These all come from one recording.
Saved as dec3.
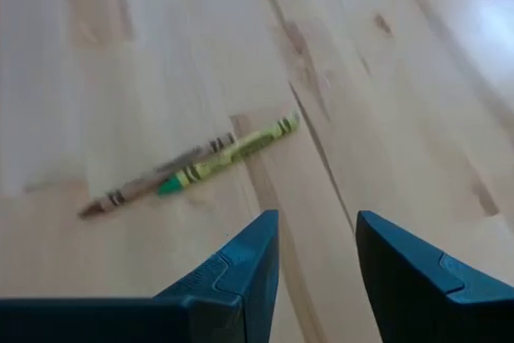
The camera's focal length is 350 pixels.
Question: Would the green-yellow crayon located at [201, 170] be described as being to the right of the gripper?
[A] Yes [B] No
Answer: B

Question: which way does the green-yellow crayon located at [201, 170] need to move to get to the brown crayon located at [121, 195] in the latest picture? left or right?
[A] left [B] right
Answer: A

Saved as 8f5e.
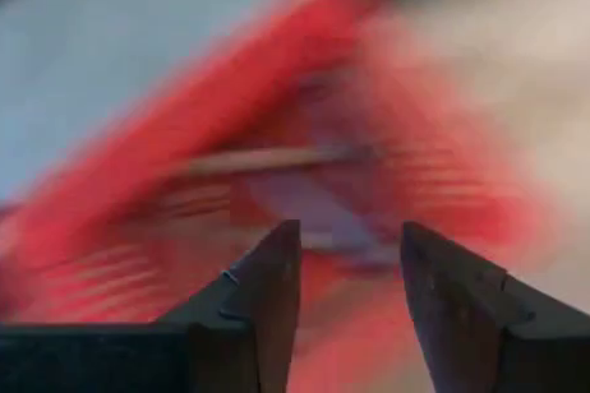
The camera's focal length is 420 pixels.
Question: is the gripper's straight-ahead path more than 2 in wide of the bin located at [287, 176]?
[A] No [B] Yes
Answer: A

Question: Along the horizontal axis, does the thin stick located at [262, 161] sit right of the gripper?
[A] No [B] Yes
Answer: A

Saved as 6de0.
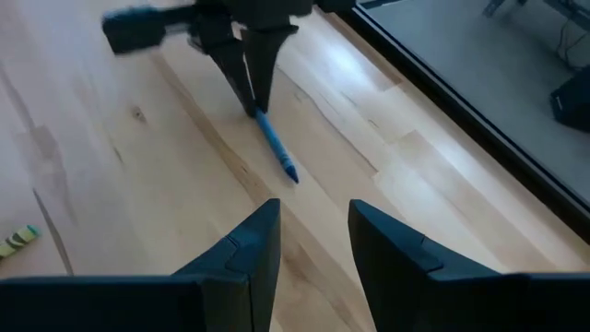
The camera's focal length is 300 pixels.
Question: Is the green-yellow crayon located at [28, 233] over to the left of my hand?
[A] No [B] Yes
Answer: B

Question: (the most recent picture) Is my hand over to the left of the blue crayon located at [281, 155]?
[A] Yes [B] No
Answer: B

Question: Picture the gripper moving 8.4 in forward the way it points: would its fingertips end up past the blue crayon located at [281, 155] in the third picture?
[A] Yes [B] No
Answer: A

